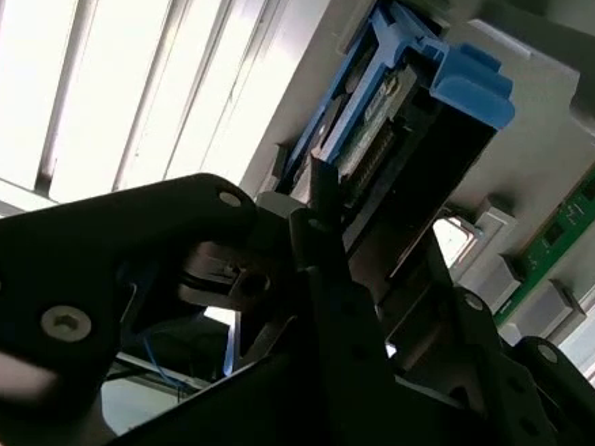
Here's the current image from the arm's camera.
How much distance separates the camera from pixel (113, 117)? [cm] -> approx. 28.1cm
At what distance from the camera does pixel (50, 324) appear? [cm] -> approx. 6.8cm
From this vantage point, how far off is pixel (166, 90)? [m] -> approx. 0.272m
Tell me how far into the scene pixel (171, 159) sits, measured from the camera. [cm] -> approx. 28.9cm
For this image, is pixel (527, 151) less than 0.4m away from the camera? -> yep
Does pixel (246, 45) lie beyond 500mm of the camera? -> nope
